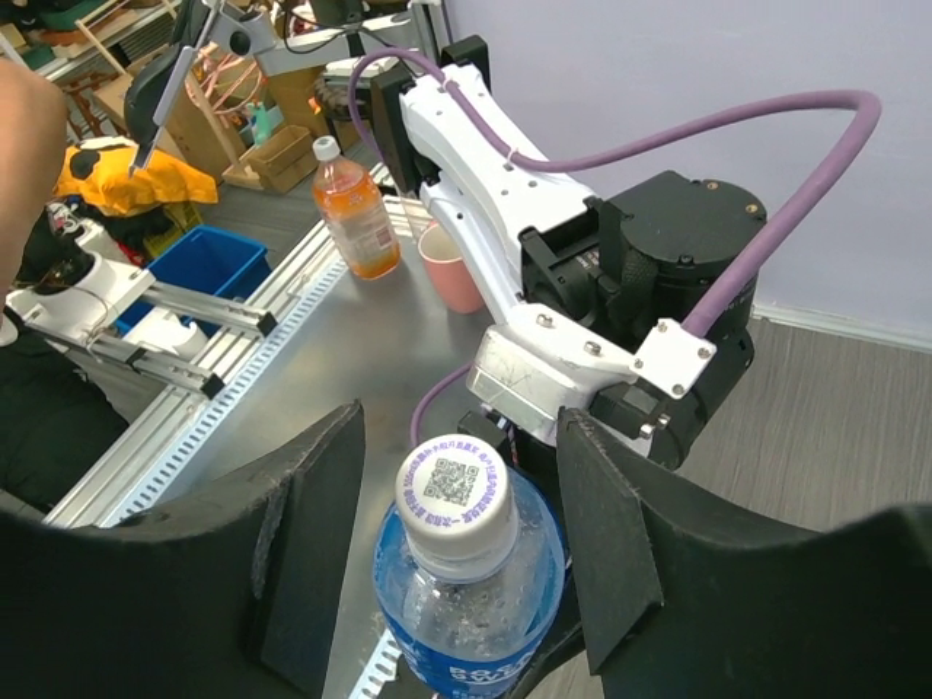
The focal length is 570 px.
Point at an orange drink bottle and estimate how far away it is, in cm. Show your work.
Location: (357, 219)
Edges: (319, 138), (384, 275)
Size in pixels = sqrt((384 - 319)**2 + (275 - 138)**2) = 152 px
True size ~ 20.5 cm
Distance = focal length * true size / size in pixels = 570 * 20.5 / 152 = 76.9 cm
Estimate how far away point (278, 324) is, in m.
0.826
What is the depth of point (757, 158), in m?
0.601
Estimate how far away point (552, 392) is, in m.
0.175
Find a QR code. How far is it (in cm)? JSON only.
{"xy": [452, 478], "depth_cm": 13.8}
